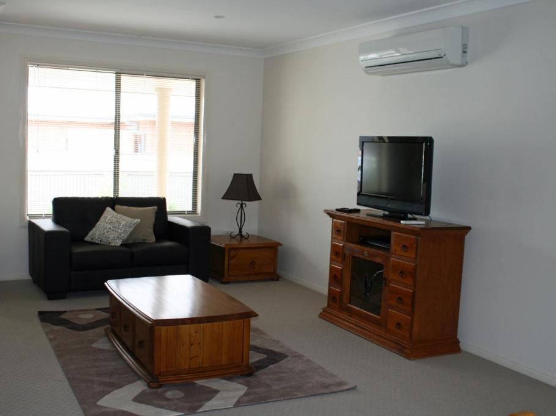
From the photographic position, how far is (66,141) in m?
6.43

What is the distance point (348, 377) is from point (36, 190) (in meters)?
3.98

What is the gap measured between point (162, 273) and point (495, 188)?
3153 millimetres

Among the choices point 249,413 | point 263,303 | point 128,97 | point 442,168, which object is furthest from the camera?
point 128,97

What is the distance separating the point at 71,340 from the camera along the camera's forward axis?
4.37 m

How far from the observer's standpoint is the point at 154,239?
6.15m

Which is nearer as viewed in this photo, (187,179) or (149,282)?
(149,282)

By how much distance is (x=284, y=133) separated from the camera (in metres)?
6.84

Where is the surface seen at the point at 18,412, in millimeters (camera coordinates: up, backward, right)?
(-1063, -3228, -1345)

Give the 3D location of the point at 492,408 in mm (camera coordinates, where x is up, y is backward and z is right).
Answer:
(-1136, -3497, 1215)

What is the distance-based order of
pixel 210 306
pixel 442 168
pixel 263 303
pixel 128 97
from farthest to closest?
pixel 128 97 → pixel 263 303 → pixel 442 168 → pixel 210 306

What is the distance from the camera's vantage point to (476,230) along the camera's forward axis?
4.39 meters

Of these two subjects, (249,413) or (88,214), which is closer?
(249,413)

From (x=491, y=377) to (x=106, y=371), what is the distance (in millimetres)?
2436

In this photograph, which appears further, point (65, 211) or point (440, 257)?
point (65, 211)

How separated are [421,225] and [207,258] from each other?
8.08 ft

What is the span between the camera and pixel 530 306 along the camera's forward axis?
4008mm

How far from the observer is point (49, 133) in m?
6.33

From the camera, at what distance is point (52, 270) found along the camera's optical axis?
5362 mm

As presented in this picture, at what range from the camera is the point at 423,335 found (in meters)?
4.32

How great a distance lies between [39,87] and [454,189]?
4.20 meters

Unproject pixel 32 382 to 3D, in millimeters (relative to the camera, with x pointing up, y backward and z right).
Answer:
(-1018, -3629, -1434)

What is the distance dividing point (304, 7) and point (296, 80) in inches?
69.2
